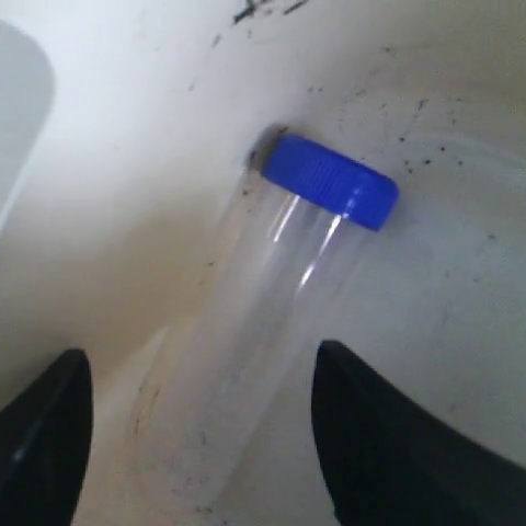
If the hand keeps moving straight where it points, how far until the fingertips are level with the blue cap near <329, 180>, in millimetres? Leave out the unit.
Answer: 29
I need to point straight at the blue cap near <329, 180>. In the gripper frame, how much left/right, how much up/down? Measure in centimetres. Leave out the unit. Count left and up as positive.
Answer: [-3.1, 4.1]
